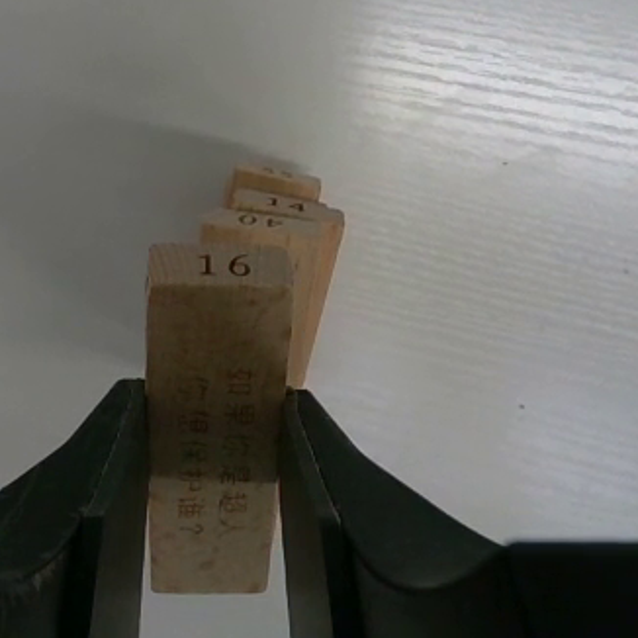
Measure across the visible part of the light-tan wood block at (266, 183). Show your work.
Actual size ≈ 2.5 cm
Edge pixels: (229, 184), (319, 182)
Apparent size = √((319 - 229)² + (184 - 182)²) = 90 px
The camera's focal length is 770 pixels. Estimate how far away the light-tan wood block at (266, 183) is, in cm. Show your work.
Depth = focal length × actual size / apparent size = 770 × 2.5 / 90 = 21.4 cm
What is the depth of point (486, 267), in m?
0.239
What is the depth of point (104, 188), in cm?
24.3
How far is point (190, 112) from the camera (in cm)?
23.3
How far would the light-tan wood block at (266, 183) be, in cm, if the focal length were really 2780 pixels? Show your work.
Depth = focal length × actual size / apparent size = 2780 × 2.5 / 90 = 77.2 cm
